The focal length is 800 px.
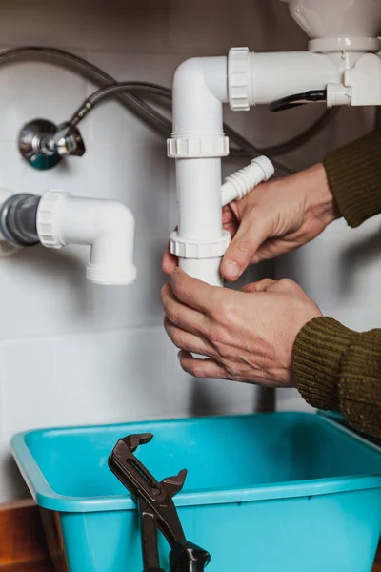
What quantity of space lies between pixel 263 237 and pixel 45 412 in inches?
13.7

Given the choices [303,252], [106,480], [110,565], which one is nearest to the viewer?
[110,565]

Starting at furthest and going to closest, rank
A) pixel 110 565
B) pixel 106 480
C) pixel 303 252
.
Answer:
pixel 303 252, pixel 106 480, pixel 110 565

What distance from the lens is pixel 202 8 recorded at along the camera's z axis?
3.14 ft

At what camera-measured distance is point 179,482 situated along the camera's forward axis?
66 cm

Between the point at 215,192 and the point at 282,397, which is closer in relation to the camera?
the point at 215,192

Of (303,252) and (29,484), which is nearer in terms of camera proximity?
(29,484)

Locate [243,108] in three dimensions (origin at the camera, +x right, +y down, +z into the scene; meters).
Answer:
(0.05, -0.17, 0.76)

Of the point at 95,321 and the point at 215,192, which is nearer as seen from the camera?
the point at 215,192

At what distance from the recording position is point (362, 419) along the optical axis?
0.64m

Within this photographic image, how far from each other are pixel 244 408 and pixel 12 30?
1.81 feet

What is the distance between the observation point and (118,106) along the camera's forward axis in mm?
938

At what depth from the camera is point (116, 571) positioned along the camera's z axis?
2.25ft

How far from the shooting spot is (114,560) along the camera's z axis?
0.68 meters

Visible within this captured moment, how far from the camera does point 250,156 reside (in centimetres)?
99

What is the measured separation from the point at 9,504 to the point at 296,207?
48 centimetres

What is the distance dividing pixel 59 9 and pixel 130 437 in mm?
494

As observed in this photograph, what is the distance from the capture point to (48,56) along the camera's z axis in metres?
0.89

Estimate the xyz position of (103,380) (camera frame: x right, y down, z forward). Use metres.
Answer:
(-0.11, 0.12, 0.98)

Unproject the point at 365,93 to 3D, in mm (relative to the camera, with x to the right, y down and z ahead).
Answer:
(160, -176, 728)

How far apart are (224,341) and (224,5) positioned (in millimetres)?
459

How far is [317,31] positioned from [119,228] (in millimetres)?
259

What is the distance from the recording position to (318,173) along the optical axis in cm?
87
